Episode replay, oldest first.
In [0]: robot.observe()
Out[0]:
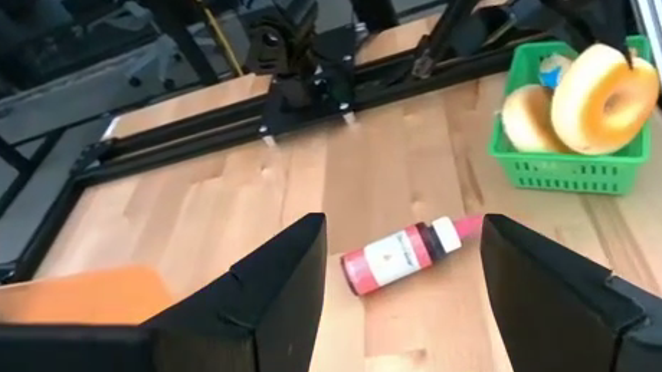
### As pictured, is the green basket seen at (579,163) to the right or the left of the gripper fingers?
right

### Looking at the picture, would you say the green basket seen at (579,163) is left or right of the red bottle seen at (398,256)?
right

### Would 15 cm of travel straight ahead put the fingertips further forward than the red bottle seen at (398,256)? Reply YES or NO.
NO

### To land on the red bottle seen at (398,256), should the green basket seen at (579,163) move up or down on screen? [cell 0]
down

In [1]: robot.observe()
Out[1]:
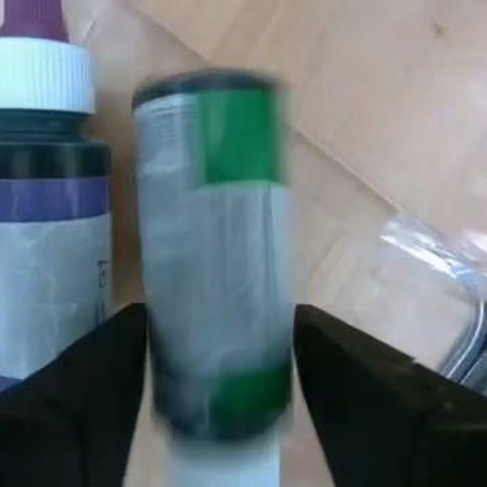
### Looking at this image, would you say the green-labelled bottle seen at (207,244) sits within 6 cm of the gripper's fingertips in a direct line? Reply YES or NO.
YES

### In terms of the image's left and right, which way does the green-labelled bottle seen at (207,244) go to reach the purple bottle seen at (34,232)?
left

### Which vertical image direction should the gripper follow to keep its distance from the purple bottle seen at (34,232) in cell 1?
down

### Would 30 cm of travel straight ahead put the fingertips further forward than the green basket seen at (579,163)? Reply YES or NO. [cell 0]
YES

